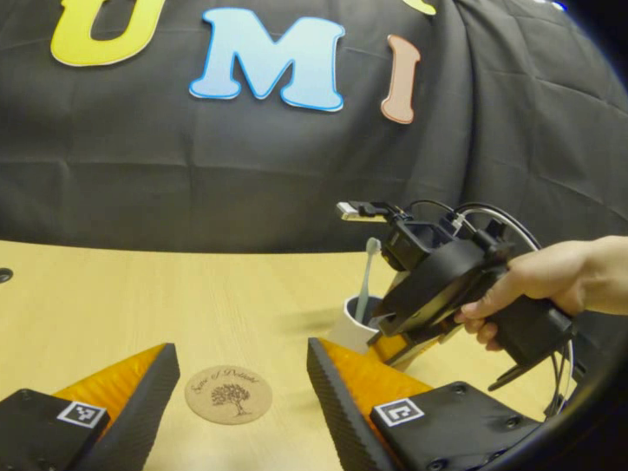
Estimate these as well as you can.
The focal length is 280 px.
the cup @ (349, 328) depth (from camera):
32.9 cm.
the wooden desk @ (79, 309) depth (from camera):
31.1 cm.
the point at (358, 407) depth (from camera):
8.6 cm.
the coaster @ (228, 394) depth (from camera):
27.5 cm.
the point at (55, 281) depth (from camera):
33.8 cm.
